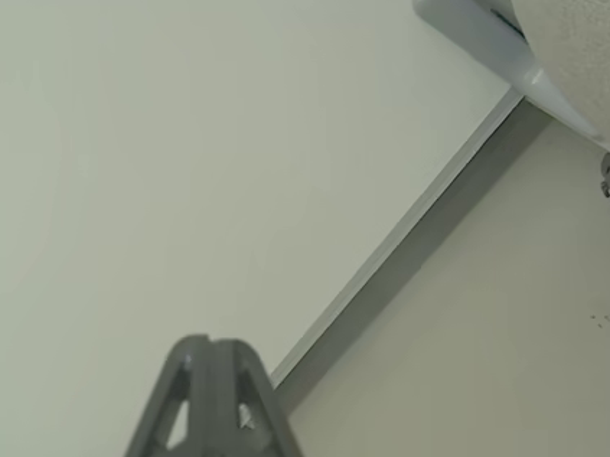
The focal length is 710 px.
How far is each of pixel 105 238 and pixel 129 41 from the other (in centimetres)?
23.9

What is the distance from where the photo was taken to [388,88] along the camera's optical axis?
872 millimetres

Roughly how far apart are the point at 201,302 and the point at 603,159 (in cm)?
49.5

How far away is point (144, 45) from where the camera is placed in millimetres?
794

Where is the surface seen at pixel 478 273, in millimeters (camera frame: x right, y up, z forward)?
(212, -58, 919)

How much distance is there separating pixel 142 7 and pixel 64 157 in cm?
18.9

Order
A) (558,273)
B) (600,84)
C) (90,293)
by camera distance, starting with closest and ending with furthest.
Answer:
(600,84)
(558,273)
(90,293)

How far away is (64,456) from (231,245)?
444 mm

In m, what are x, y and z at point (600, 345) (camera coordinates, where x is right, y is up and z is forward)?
(0.285, -0.115, 0.722)

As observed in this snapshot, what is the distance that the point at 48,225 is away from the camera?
2.812 ft

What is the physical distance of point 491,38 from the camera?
0.856m

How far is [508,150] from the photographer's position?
3.269ft

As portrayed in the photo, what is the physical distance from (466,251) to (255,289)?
275 millimetres

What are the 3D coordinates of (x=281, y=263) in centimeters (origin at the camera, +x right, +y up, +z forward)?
(-3.0, -4.6, 94.7)

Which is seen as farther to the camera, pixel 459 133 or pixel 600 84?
pixel 459 133

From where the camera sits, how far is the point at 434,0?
82.5 centimetres

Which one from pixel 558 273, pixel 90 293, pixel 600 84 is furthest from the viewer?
pixel 90 293

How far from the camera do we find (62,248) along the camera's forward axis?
0.875 meters

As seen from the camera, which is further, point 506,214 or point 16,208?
point 506,214

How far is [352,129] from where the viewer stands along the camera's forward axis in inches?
34.85

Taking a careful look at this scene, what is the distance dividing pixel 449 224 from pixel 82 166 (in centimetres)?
49.9

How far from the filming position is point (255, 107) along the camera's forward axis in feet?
2.789
